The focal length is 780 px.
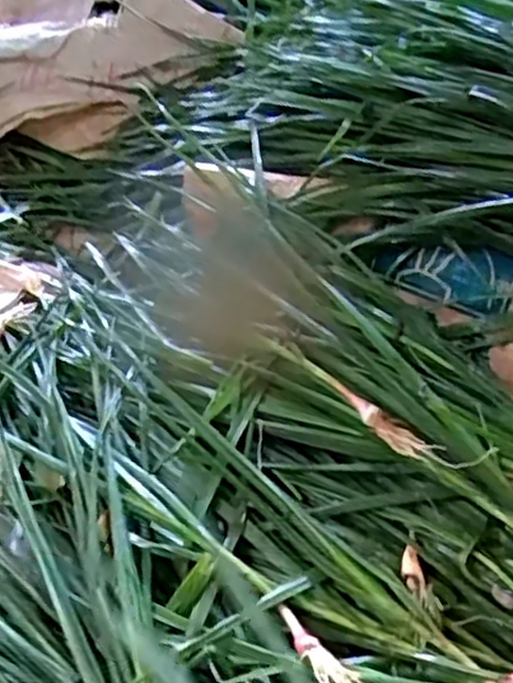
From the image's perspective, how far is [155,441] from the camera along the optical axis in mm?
586

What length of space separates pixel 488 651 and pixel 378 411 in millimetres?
158

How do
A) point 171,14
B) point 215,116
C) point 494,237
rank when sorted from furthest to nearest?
point 171,14 → point 215,116 → point 494,237

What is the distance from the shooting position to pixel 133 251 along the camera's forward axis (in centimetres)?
78.0

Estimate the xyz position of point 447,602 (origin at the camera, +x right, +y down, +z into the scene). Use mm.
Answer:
(115, 157, 462)

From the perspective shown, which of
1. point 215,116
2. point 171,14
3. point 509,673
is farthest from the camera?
point 171,14

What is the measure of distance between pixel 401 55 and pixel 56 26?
23.39 inches

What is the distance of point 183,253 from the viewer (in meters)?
0.709

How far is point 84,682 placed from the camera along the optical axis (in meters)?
0.483

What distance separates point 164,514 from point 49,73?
687mm

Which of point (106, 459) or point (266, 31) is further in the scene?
point (266, 31)

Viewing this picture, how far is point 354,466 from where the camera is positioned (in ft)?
1.702

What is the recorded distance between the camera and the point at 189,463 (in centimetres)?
55.6

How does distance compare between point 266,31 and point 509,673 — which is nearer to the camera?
point 509,673

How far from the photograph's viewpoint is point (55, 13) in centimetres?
103.7

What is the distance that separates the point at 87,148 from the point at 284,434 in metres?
0.551

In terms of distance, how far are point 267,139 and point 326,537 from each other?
0.357m

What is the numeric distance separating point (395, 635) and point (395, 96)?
384mm

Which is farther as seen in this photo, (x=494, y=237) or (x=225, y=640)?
(x=494, y=237)

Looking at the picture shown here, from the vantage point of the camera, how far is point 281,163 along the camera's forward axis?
659mm

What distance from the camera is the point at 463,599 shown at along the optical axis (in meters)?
0.462

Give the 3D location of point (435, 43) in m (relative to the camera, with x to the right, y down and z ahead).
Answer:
(0.134, -0.222, 0.568)

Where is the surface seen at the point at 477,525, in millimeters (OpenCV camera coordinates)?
(140, 117, 484)
